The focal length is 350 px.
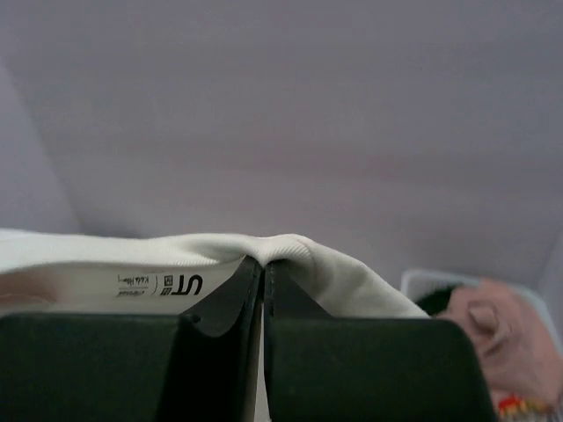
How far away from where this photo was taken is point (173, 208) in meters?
0.899

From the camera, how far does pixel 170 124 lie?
75.9 cm

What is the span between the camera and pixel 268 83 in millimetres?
643

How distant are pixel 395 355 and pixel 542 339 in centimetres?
71.4

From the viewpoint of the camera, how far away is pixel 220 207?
0.849m

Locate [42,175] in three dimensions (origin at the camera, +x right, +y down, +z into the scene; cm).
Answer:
(-64.6, -11.1, 92.1)

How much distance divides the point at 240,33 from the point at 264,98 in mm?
119

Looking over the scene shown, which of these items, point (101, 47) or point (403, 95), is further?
point (101, 47)

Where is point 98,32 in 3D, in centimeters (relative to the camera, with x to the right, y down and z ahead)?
(-37.1, -37.2, 68.8)

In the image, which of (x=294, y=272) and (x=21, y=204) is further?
(x=21, y=204)

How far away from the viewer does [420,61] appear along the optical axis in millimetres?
550

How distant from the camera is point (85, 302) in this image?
0.483 feet

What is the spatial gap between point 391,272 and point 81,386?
82.9 cm

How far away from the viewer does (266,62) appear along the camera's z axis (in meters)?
0.624

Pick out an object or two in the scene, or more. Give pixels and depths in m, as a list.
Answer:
- printed label (163,283): 0.143 m
- white basket (422,280): 0.741 m
- dusty pink t-shirt (503,338): 0.524 m

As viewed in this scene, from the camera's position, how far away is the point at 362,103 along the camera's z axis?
61.3cm

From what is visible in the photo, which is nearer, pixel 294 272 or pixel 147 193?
pixel 294 272

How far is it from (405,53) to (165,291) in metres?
0.559
